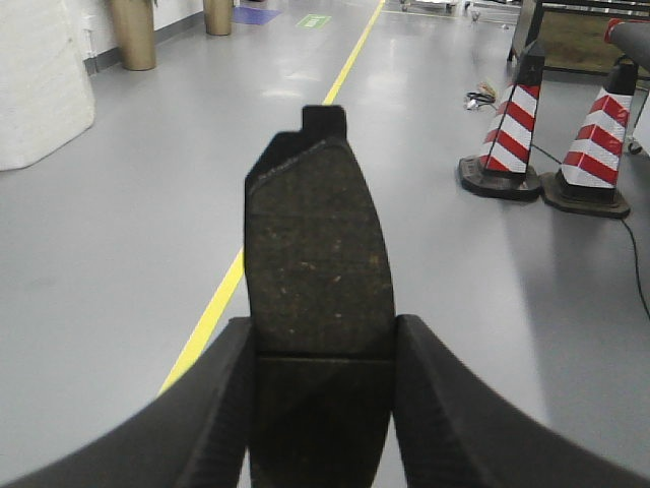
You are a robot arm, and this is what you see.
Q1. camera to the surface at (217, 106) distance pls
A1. about 316 centimetres

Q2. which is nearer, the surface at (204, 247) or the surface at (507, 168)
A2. the surface at (204, 247)

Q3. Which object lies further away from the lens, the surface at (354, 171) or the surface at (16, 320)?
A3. the surface at (16, 320)

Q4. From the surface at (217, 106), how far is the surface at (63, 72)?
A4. about 91 centimetres

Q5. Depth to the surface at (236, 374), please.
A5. about 10 centimetres

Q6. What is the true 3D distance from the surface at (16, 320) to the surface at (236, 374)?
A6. about 170 centimetres

